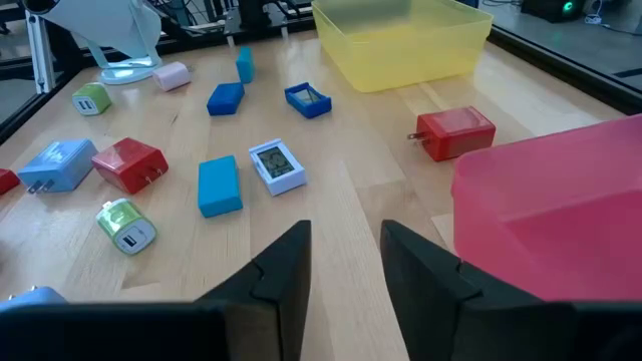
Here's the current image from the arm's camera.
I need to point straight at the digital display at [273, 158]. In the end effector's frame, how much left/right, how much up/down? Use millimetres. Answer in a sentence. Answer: The sideways and vertical offset from the gripper's axis to the digital display at [273, 158] is 55 mm left and 34 mm down.
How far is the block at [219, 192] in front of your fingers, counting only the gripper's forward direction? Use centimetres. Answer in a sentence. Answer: The gripper's remaining advance to be level with the block at [219, 192] is 16.1 cm.
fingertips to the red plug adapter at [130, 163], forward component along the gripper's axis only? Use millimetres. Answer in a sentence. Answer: Along the tool axis, the red plug adapter at [130, 163] sits beyond the tool tip by 196 mm.
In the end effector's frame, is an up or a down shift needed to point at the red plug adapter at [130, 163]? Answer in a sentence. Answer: For pointing at the red plug adapter at [130, 163], the required vertical shift in gripper coordinates is down.
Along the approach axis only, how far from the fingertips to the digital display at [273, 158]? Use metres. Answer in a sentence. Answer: In the gripper's forward direction, the gap from the tips to the digital display at [273, 158] measures 0.201 m.
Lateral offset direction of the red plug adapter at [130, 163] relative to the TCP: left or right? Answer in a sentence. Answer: The red plug adapter at [130, 163] lies to the gripper's left.
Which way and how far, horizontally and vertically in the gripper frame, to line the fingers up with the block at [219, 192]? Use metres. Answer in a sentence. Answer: To line the gripper up with the block at [219, 192] in its own frame, it should move 0.096 m left and 0.051 m down.
